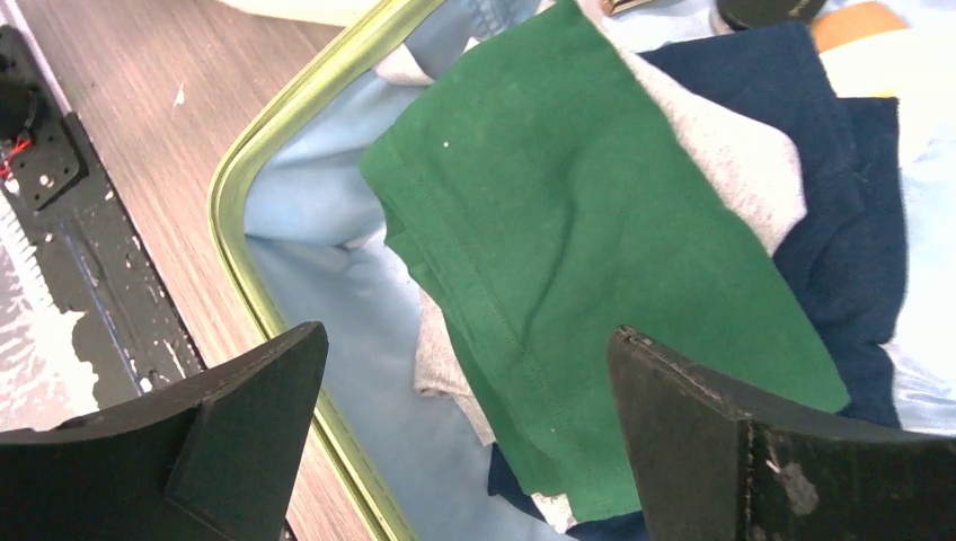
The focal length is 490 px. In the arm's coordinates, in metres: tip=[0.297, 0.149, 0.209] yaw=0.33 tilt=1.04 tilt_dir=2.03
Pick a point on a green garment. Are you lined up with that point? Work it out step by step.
Green garment: pixel (566, 233)
Spot straight below the gripper: (510, 342)
Offset right in the image ≈ 0.031 m
Offset up in the image ≈ 0.056 m
Image right, in the arm's axes = (cos(yaw), sin(yaw)) = (cos(0.33), sin(0.33)) = (0.946, 0.324)
Image up, in the arm's axes = (-sin(yaw), cos(yaw)) = (-0.324, 0.946)
Move = offset right × image right + offset up × image up = 0.031 × (0.946, 0.324) + 0.056 × (-0.324, 0.946) = (0.011, 0.063) m
Target = tip + move = (0.297, 0.149) + (0.011, 0.063) = (0.308, 0.212) m
Distance to move = √(0.011² + 0.063²) = 0.064 m
Lined up (within 0.02 m)? 0.064 ≥ 0.02, so no
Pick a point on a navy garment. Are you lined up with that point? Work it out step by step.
Navy garment: pixel (751, 70)
Spot straight below the gripper: (510, 342)
Offset right in the image ≈ 0.134 m
Offset up in the image ≈ 0.148 m
Image right, in the arm's axes = (cos(yaw), sin(yaw)) = (cos(0.33), sin(0.33)) = (0.946, 0.324)
Image up, in the arm's axes = (-sin(yaw), cos(yaw)) = (-0.324, 0.946)
Move = offset right × image right + offset up × image up = 0.134 × (0.946, 0.324) + 0.148 × (-0.324, 0.946) = (0.079, 0.183) m
Target = tip + move = (0.297, 0.149) + (0.079, 0.183) = (0.376, 0.332) m
Distance to move = √(0.079² + 0.183²) = 0.199 m
Lined up (within 0.02 m)? 0.199 ≥ 0.02, so no
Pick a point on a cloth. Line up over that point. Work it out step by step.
Cloth: pixel (745, 157)
Spot straight below the gripper: (510, 342)
Offset right in the image ≈ 0.126 m
Offset up in the image ≈ 0.097 m
Image right, in the arm's axes = (cos(yaw), sin(yaw)) = (cos(0.33), sin(0.33)) = (0.946, 0.324)
Image up, in the arm's axes = (-sin(yaw), cos(yaw)) = (-0.324, 0.946)
Move = offset right × image right + offset up × image up = 0.126 × (0.946, 0.324) + 0.097 × (-0.324, 0.946) = (0.088, 0.133) m
Target = tip + move = (0.297, 0.149) + (0.088, 0.133) = (0.385, 0.282) m
Distance to move = √(0.088² + 0.133²) = 0.159 m
Lined up to begin with (within 0.02 m)? 0.159 ≥ 0.02, so no
